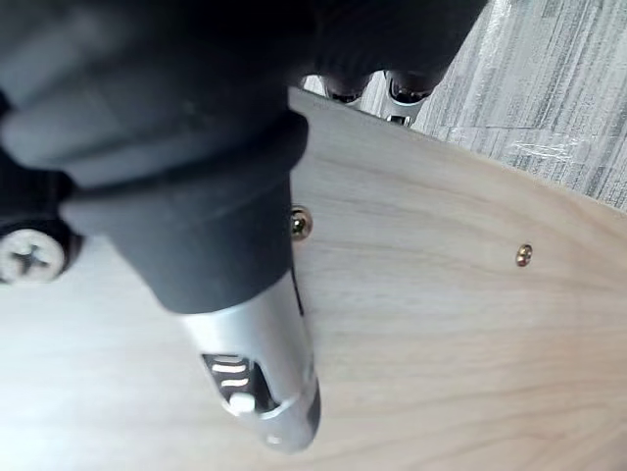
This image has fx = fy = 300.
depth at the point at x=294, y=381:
8 cm
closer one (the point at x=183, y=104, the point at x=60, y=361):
the point at x=183, y=104
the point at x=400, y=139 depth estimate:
9 cm
